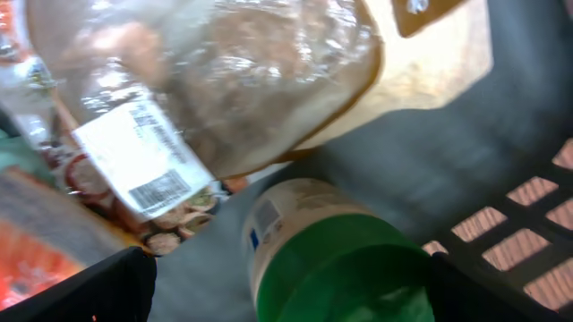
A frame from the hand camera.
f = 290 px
Do I correct left or right to get aligned with the green-lidded jar near [338, 268]? right
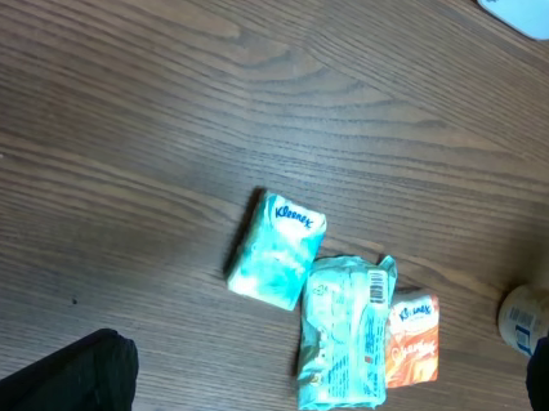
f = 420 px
Do I correct left or right to get aligned with the white scanner near [545, 4]? right
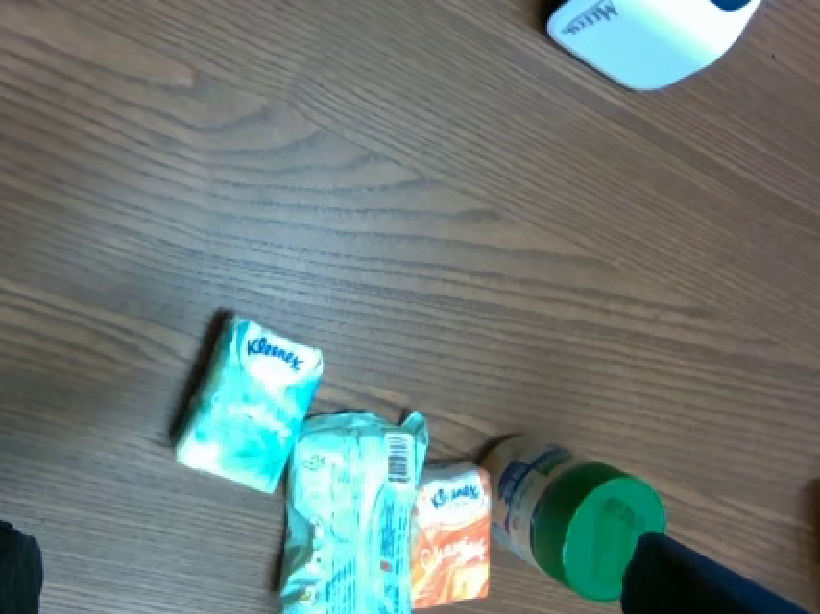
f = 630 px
Do I correct left or right to get aligned with the green-lidded bottle near [577, 511]? right
